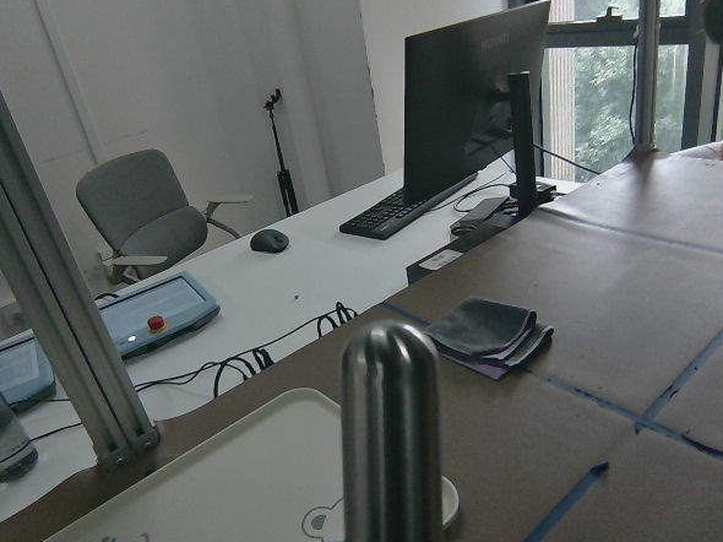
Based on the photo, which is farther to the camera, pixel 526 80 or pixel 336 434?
pixel 526 80

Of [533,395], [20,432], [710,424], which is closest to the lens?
[710,424]

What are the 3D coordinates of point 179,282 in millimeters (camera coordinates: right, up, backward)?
(-402, -26, -1255)

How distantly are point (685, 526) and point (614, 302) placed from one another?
0.36 meters

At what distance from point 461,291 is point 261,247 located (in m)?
0.69

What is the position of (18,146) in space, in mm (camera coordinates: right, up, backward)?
(-300, 109, -494)

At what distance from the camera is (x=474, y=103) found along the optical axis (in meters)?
1.18

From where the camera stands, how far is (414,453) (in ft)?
0.36

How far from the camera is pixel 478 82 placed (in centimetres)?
116.3

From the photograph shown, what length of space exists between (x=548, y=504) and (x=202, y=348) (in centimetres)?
70.1

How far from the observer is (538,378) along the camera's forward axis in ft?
2.17

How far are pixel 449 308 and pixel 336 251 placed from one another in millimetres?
548

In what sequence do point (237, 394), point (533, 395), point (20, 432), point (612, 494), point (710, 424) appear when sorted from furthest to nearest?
point (20, 432)
point (237, 394)
point (533, 395)
point (710, 424)
point (612, 494)

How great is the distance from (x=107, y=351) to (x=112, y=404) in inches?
2.48

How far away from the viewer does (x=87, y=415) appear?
60.3 centimetres

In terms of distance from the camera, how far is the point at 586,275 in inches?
33.51

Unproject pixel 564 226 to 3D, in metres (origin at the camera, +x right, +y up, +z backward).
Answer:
(0.358, 0.079, -1.013)

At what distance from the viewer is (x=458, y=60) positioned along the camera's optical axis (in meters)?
1.09

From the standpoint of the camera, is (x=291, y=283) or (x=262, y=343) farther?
(x=291, y=283)

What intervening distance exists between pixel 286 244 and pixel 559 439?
951 millimetres

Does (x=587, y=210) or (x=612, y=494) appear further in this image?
(x=587, y=210)

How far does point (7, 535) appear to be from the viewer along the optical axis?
0.57m

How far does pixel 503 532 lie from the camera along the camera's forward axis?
0.49 m
